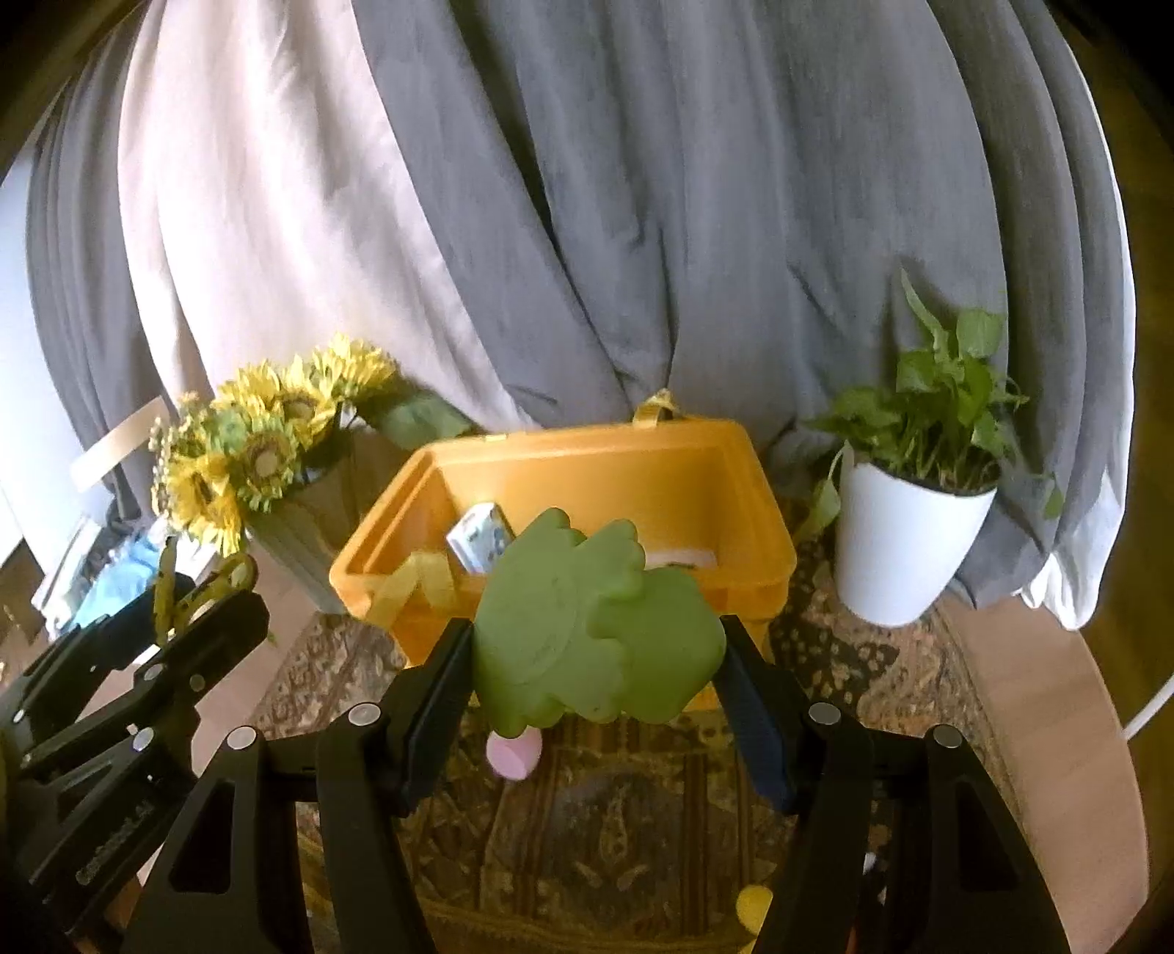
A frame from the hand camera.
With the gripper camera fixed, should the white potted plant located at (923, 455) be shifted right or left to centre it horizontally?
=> Left.
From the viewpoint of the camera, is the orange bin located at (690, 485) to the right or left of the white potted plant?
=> Left.
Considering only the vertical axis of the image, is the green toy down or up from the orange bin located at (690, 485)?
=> Down.
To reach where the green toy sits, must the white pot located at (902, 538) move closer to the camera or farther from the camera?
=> Closer.
